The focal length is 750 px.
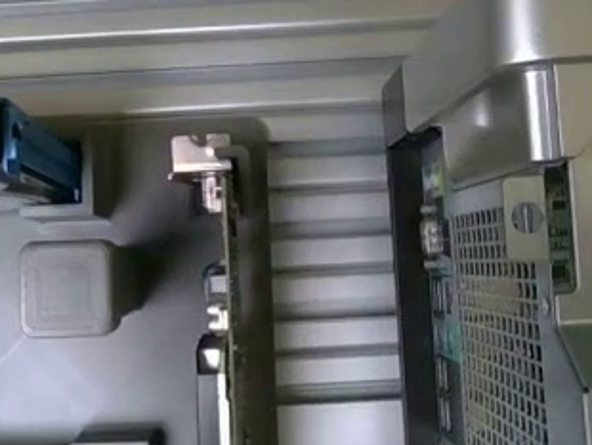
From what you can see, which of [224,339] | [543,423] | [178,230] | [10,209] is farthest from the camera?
[178,230]

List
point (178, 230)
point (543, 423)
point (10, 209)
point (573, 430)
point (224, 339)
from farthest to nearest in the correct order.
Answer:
point (178, 230) > point (10, 209) > point (224, 339) > point (543, 423) > point (573, 430)

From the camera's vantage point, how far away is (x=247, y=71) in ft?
1.233

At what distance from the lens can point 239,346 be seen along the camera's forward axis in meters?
0.302

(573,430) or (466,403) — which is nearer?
(573,430)

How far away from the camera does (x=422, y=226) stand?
1.157 feet

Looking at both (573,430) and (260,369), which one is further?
(260,369)

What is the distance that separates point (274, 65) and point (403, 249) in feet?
0.364

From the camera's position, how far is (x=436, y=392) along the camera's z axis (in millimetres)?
356

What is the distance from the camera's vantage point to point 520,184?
0.223m

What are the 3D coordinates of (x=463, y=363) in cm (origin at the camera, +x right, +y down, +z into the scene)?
(6.7, 5.7, 31.5)

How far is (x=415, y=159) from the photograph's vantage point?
361mm

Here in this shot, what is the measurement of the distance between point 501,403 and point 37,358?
0.213m

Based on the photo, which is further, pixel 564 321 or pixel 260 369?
pixel 260 369

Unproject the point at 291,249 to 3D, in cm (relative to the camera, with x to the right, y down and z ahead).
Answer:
(-0.3, 1.3, 37.3)

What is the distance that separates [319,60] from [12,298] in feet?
0.631

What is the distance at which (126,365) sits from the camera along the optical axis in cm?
35.9

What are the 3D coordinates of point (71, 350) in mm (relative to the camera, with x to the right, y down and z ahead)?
(-109, 62, 356)

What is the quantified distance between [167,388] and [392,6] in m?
0.220

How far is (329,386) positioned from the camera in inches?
14.61

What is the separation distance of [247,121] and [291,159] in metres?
0.029

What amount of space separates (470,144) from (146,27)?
18.0 cm

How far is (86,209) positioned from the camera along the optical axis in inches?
12.66
